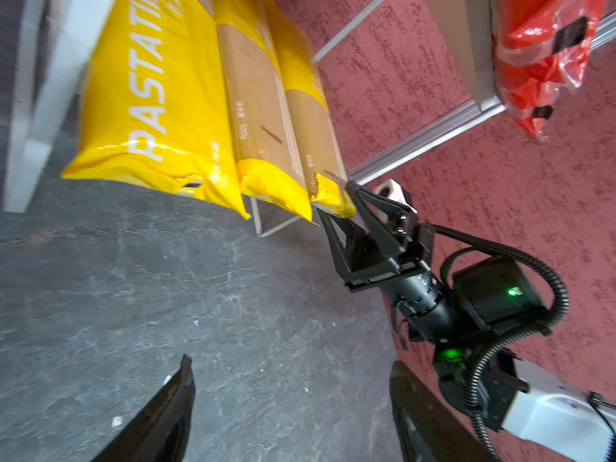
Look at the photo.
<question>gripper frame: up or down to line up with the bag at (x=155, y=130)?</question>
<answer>up</answer>
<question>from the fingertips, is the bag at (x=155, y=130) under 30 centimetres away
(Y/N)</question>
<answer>Y</answer>
